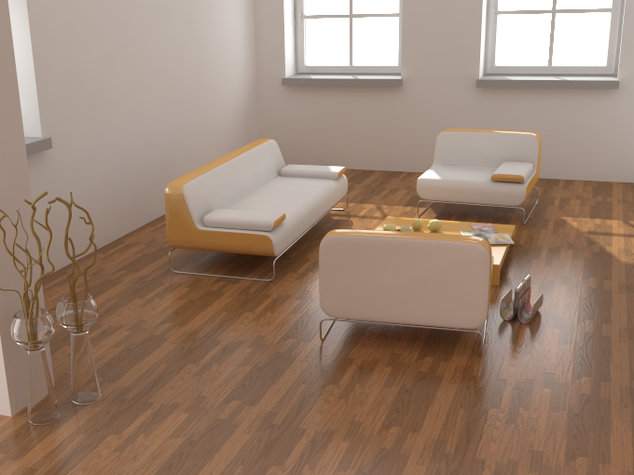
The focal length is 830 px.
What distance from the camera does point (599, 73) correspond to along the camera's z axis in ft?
28.1

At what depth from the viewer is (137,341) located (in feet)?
15.6

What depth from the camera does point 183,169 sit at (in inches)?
308

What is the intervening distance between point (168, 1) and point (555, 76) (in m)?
3.97

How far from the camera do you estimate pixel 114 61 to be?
655cm

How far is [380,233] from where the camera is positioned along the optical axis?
4.49 meters

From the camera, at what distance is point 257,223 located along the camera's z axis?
568 cm

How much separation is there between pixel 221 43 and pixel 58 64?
2.81m

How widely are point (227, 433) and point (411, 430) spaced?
33.2 inches

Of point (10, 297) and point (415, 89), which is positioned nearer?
point (10, 297)

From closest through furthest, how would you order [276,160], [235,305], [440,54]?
[235,305] < [276,160] < [440,54]

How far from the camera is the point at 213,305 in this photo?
5303 millimetres

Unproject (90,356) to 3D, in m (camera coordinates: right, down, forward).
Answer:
(-1.11, 0.59, 4.00)

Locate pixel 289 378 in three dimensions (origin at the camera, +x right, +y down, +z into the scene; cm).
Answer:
(-14, 74, 429)

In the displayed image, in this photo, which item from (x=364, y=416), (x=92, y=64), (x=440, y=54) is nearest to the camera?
(x=364, y=416)

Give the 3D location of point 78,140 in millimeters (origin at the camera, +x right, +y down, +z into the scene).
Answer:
(-1802, -738, 6165)

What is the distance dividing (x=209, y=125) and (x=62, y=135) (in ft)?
8.19

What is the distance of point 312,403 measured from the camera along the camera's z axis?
4032mm

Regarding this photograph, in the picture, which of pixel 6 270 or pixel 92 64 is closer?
pixel 6 270

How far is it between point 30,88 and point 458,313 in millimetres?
3323

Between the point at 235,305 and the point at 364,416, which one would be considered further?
the point at 235,305

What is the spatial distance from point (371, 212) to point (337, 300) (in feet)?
9.69

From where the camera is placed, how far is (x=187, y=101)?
7815 millimetres
